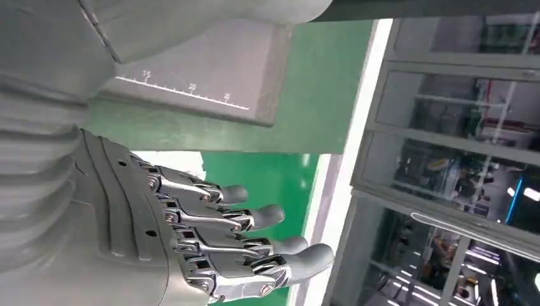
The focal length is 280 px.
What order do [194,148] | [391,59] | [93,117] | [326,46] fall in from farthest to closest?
[391,59], [326,46], [194,148], [93,117]

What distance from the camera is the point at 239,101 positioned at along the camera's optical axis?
32.9 centimetres

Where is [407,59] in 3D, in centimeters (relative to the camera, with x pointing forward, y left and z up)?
(214.9, -107.9, 74.8)

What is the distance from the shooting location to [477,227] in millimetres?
1799

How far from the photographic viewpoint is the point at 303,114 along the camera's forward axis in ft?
1.63

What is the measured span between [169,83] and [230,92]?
77mm

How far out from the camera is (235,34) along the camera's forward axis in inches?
11.76

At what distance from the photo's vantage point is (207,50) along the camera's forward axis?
27.7 centimetres

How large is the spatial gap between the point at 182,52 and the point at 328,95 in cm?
35.3

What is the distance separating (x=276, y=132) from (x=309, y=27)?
179 millimetres

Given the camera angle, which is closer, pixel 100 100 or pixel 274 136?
pixel 100 100

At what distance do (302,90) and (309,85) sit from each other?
2.4 centimetres

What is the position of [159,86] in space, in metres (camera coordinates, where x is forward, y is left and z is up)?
(0.249, 0.100, 0.062)

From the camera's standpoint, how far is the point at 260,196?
0.55 m

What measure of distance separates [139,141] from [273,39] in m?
0.20

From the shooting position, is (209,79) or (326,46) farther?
(326,46)

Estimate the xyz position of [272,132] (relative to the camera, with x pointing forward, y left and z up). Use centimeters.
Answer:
(44.4, -0.4, 3.6)

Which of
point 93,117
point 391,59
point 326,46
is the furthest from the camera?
point 391,59

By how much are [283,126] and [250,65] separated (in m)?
0.15

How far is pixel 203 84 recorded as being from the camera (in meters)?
0.28

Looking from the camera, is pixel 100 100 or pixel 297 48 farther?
pixel 297 48

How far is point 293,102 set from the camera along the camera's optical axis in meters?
0.47

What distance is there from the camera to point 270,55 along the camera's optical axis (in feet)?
1.14
